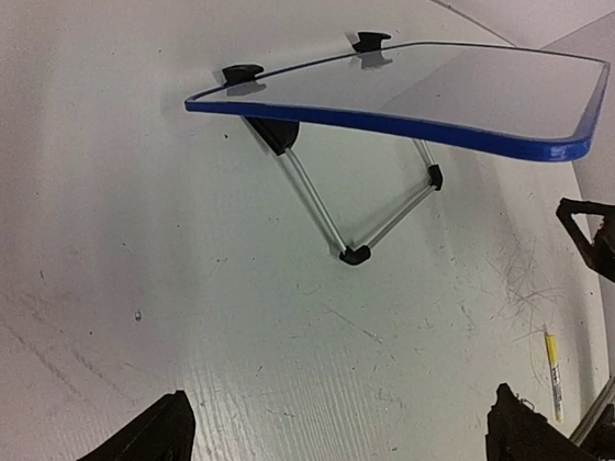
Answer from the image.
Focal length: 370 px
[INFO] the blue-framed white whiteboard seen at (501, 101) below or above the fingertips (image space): above
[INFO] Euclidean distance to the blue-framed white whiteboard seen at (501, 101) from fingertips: 12 centimeters
